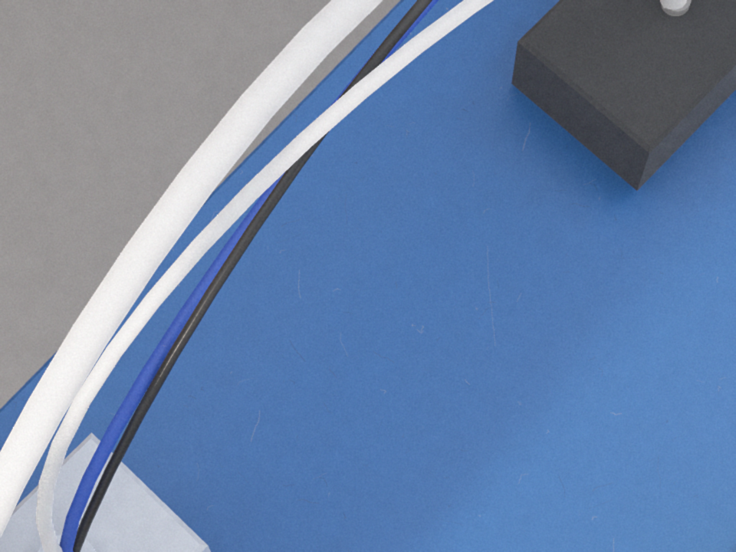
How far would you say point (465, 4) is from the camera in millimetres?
669

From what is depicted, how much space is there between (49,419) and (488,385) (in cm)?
33.3

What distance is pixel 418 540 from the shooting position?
880mm

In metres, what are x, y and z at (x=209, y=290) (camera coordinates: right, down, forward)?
(-0.055, 0.005, 0.693)

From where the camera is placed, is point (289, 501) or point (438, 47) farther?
point (438, 47)

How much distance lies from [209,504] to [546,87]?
0.243 m

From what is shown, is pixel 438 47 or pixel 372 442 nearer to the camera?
pixel 372 442

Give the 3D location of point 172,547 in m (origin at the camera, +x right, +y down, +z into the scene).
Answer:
(-0.075, 0.105, 0.774)

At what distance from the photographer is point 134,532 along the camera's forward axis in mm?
776

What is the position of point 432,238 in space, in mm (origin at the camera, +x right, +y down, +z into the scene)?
(30, -17, 924)

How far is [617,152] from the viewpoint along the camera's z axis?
2.988ft

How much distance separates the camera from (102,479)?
0.737 meters

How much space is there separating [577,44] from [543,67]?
0.018m

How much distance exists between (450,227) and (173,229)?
329mm

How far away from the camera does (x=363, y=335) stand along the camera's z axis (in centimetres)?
91.0

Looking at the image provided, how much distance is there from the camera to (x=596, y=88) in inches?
35.12

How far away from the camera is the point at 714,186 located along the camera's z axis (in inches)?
36.64

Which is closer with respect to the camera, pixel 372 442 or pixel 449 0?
pixel 372 442

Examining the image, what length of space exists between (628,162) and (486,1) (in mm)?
253

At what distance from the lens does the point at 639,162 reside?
901mm

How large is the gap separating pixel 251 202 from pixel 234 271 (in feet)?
0.882
